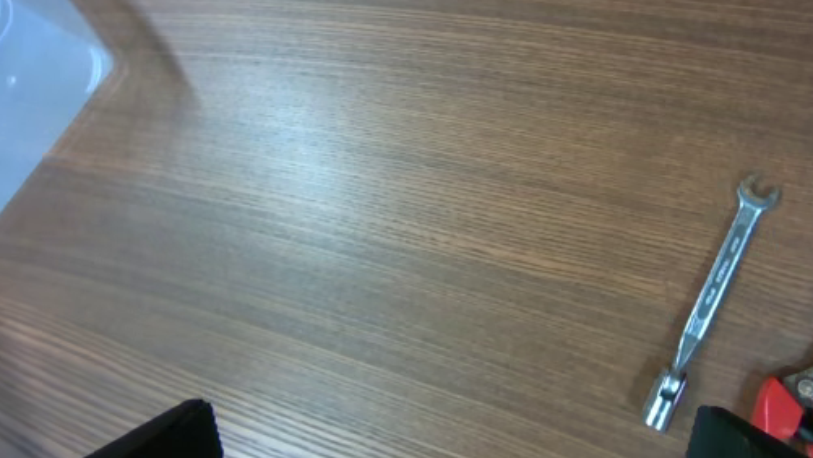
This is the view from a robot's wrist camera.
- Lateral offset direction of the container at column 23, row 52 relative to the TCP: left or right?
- Left.
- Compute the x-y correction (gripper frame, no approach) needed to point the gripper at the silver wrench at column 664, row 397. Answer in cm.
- 11.3 centimeters to the right; 12.5 centimeters down.
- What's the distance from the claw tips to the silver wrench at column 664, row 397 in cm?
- 22.6 centimeters.
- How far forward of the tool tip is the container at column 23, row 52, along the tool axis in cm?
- 29.8 centimeters.
